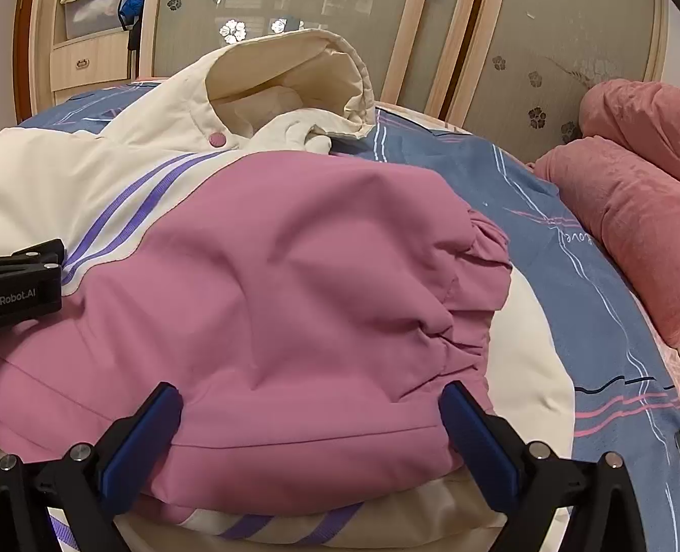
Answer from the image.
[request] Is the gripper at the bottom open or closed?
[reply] It is open, with its two jaws spread wide apart.
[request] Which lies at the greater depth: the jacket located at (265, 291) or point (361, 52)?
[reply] Point (361, 52)
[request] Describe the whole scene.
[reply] A pink and cream garment with purple stripes lies folded on a bed with blue patterned bedding. Black gripper parts show at the bottom and left edges, and rolled or bunched pink fabric sits on the right. Behind the bed are wood-framed panels with flower decorations and a light wooden drawer.
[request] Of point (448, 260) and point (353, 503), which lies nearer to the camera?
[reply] Point (353, 503)
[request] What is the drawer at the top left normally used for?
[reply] It is normally used for storing household items or clothes.
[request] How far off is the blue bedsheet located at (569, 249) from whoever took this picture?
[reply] 0.402 m
